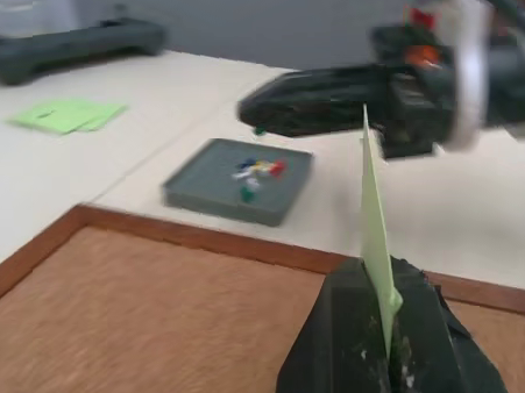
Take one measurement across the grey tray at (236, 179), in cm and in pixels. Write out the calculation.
Real span: about 9.2 cm
Opposite edges: (179, 169), (299, 191)
Span in pixels = sqrt((299 - 179)^2 + (191 - 169)^2) = 122 px
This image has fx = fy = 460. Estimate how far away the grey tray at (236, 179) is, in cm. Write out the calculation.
Depth = focal length * real span / span in pixels = 460 * 9.2 / 122 = 34.7 cm
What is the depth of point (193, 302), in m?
0.23
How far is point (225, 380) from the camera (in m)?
0.19
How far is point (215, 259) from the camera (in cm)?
25.5
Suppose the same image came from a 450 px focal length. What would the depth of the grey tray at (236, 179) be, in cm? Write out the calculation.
Depth = focal length * real span / span in pixels = 450 * 9.2 / 122 = 33.9 cm
